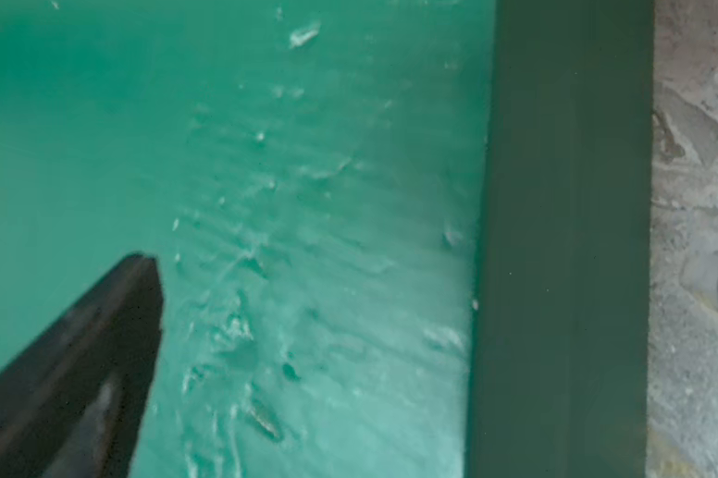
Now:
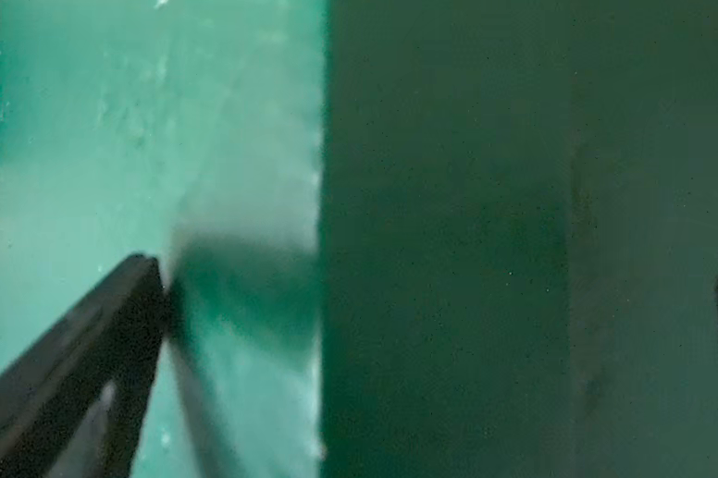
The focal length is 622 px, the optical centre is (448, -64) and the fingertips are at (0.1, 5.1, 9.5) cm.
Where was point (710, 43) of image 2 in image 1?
[629, 109]
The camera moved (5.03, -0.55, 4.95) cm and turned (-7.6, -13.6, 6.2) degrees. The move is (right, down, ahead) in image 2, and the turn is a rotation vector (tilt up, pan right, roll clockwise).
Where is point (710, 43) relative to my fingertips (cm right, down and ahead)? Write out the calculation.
In image 1: (629, 109)
Lens distortion: small
Corrected for the turn = (629, 109) rotated by (7.6, 13.6, -6.2) degrees = (812, 6)
Disparity in x = 812 - 710 = 102 px
Pixels from centre = 812 - 448 = 364 px
Depth = (focal length × move right - pixels from centre × move ahead) / disparity = (622 × 5.03 - 364 × 4.95) / 102 = (3128.66 - 1801.8) / 102 = 1326.86 / 102 = 13.0 cm
Right of the camera = (x - centre x) × depth / focal length = (710 - 448) × 13.0 / 622 = 5.5 cm
Down from the camera = (y - centre y) × depth / focal length = (43 - (-64)) × 13.0 / 622 = 2.2 cm
Offset = (right, down, depth) - fingertips = (5.5, 2.2, 13.0) - (0.1, 5.1, 9.5) = (5.4, -2.9, 3.5) cm
Would closing now pinch that exact spot? no
